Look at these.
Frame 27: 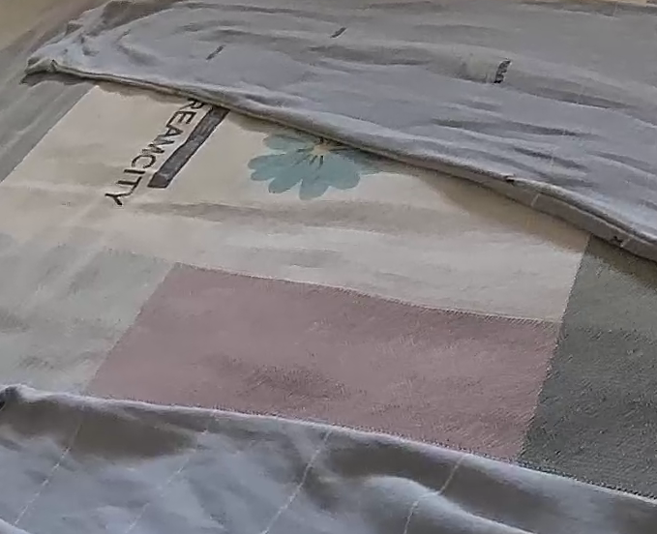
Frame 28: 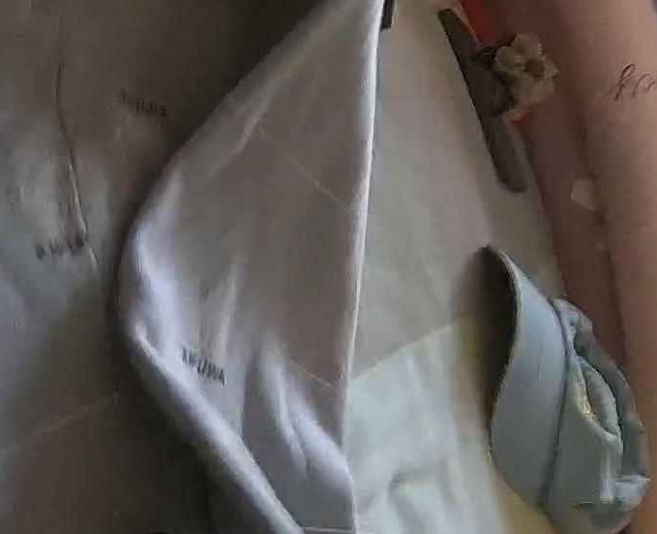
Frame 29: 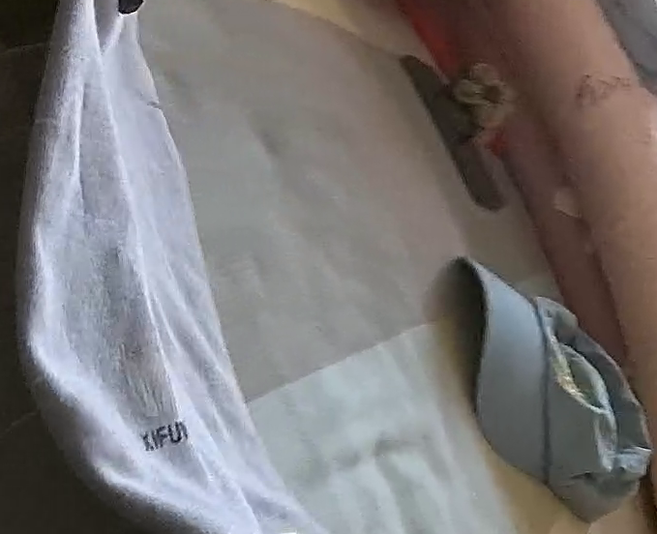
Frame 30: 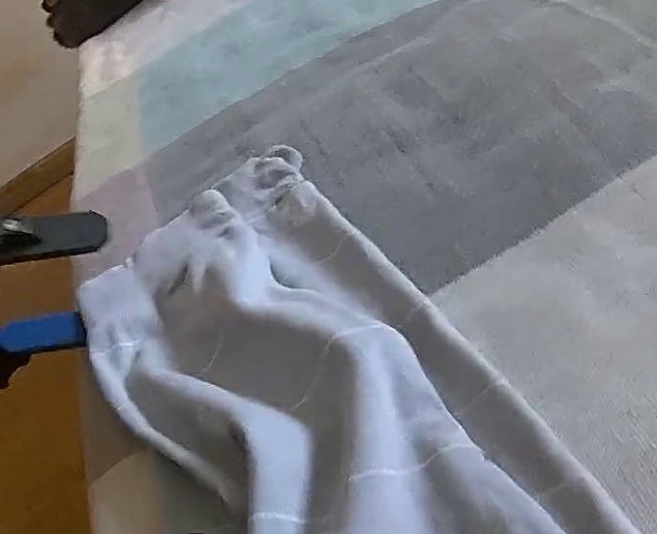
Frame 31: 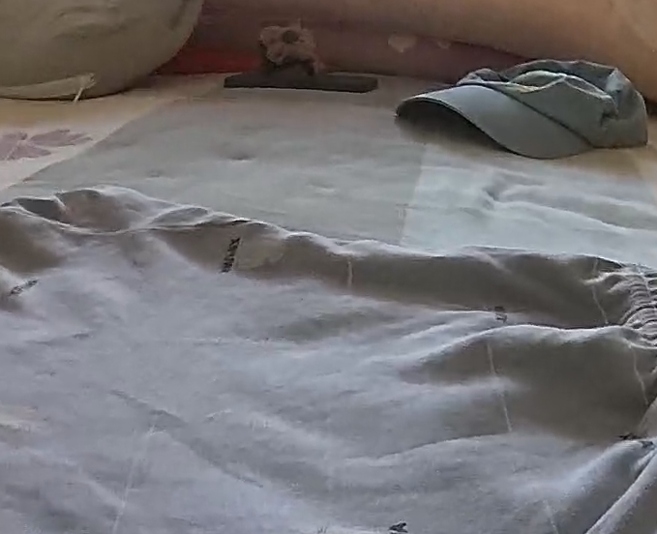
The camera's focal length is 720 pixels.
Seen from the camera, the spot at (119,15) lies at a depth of 28.7 inches.
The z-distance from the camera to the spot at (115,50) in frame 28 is 7.5 inches.
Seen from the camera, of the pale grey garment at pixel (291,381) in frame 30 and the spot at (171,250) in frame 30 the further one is the spot at (171,250) in frame 30.
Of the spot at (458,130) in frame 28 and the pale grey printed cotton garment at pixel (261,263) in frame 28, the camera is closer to the pale grey printed cotton garment at pixel (261,263) in frame 28.
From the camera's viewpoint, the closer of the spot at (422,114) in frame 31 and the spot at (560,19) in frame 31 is the spot at (422,114) in frame 31.
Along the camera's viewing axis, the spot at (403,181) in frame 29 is 20.7 inches out.
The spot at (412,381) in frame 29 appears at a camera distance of 16.3 inches.
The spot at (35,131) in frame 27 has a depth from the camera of 18.2 inches.
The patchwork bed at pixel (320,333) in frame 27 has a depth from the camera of 10.4 inches.
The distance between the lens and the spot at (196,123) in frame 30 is 18.2 inches.
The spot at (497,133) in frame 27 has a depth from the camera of 12.3 inches.
